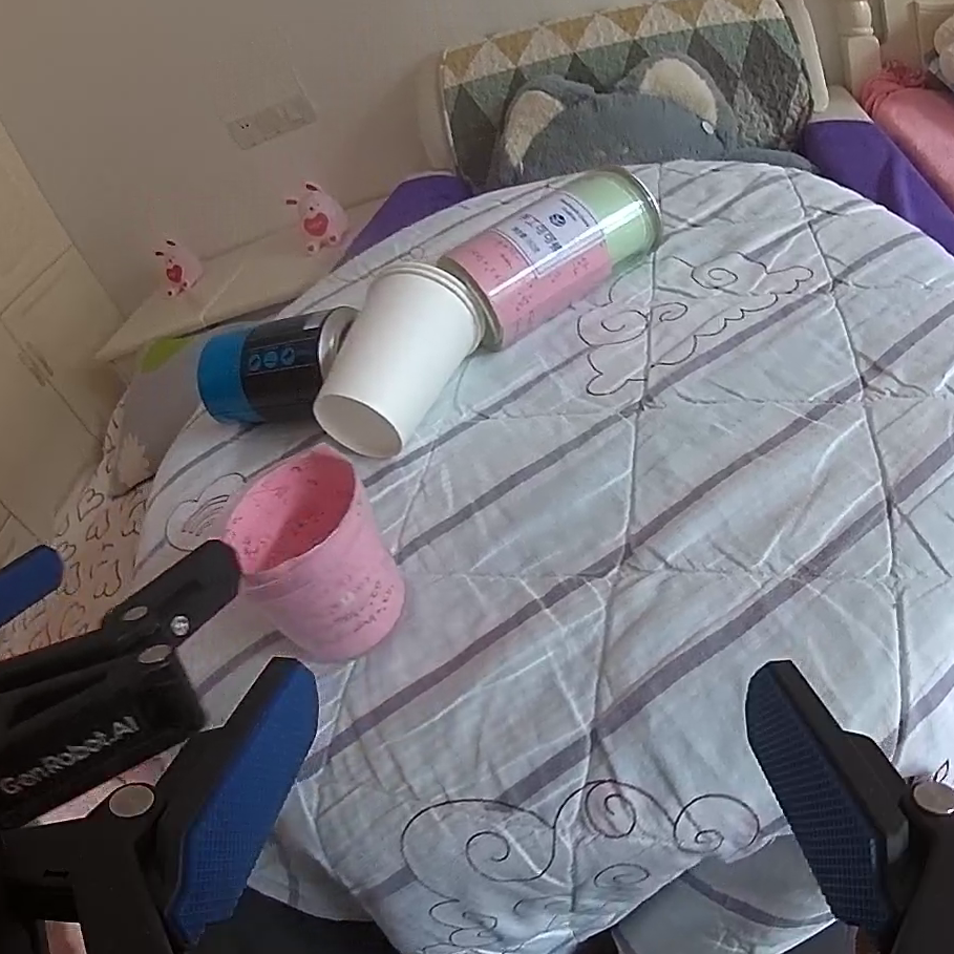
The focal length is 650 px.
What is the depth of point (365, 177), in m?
1.410
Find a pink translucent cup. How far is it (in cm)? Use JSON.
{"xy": [344, 588], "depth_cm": 23.6}
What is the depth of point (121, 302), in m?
1.828
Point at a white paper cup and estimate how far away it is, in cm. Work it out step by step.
Position in the image: (415, 327)
Endpoints: (333, 438), (453, 276)
Span in the image = √((453 - 333)² + (438 - 276)²) = 202 px
Actual span ≈ 11.1 cm
Distance = focal length × actual span / span in the image = 650 × 11.1 / 202 = 35.7 cm
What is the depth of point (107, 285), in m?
1.774
